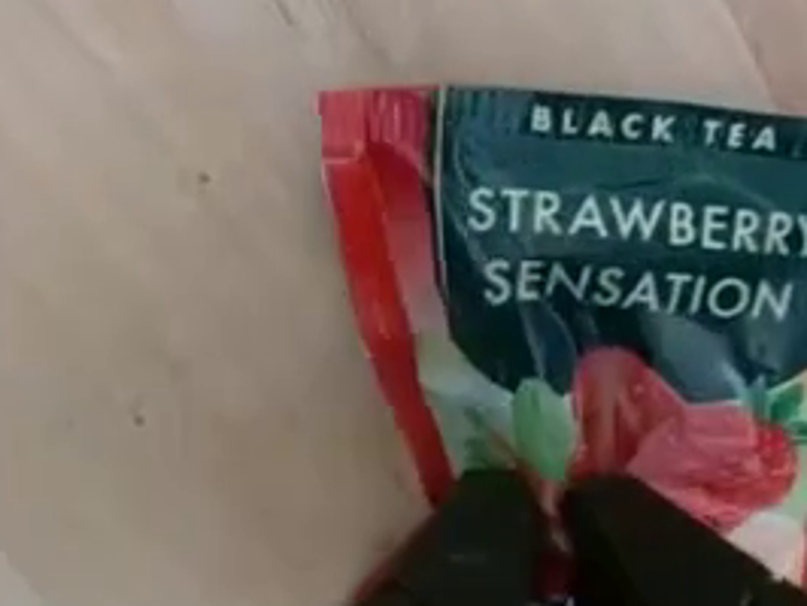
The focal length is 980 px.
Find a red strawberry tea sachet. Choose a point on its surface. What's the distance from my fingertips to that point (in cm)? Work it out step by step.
Where the fingertips would meet: pixel (544, 492), depth ~ 10.9 cm
Red strawberry tea sachet: pixel (641, 265), depth ~ 9.9 cm
Forward = object depth - fingertip depth = 9.9 - 10.9 = -1.0 cm
Right of the fingertips ~ 0.9 cm
Down from the fingertips ~ -2.5 cm
Straight-line distance = sqrt(forward**2 + right**2 + down**2) = sqrt((-1.0)**2 + 0.9**2 + (-2.5)**2) = 2.8 cm
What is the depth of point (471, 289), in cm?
10.0
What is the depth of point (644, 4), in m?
0.10
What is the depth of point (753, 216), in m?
0.10
